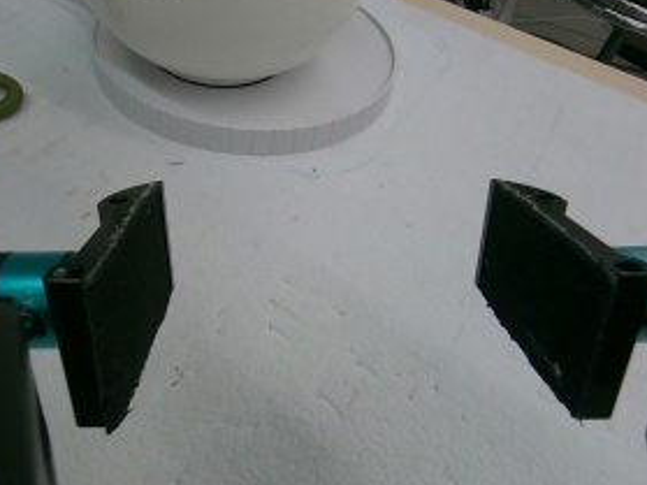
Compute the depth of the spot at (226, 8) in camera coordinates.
The spot at (226, 8) sits about 19 centimetres away.
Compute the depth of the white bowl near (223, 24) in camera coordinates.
The white bowl near (223, 24) sits about 19 centimetres away.
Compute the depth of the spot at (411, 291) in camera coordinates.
The spot at (411, 291) sits about 20 centimetres away.
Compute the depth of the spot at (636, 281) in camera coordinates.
The spot at (636, 281) sits about 8 centimetres away.
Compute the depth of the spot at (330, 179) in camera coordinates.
The spot at (330, 179) sits about 23 centimetres away.
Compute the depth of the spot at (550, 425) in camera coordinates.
The spot at (550, 425) sits about 18 centimetres away.
